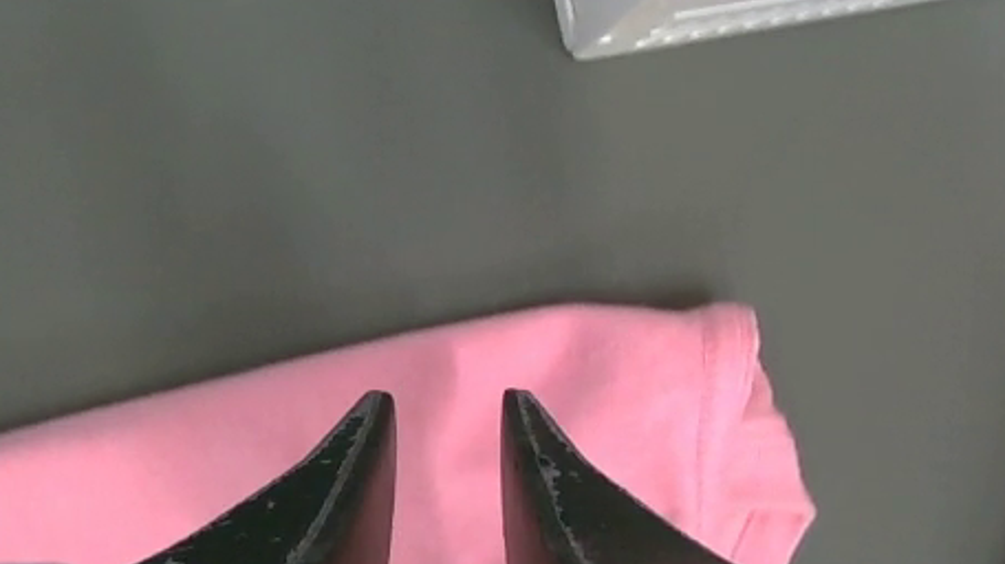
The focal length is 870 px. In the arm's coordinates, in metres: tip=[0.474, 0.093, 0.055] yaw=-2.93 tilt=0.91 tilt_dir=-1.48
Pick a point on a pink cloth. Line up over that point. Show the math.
Pink cloth: at (662, 399)
Going straight down, the gripper lands at: (428, 394)
Error right in the image ~ 0.048 m
Error up in the image ~ -0.001 m
Image right, in the arm's axes = (cos(yaw), sin(yaw)) = (cos(-2.93), sin(-2.93)) = (-0.978, -0.210)
Image up, in the arm's axes = (-sin(yaw), cos(yaw)) = (0.210, -0.978)
Move = error right * image right + error up * image up = 0.048 * (-0.978, -0.210) + (-0.001) * (0.210, -0.978) = (-0.047, -0.009) m
Goal = tip + move = (0.474, 0.093) + (-0.047, -0.009) = (0.427, 0.084) m
Distance to move = sqrt((-0.047)**2 + (-0.009)**2) = 0.048 m
Already lined up (within 0.02 m)? 0.048 >= 0.02, so no
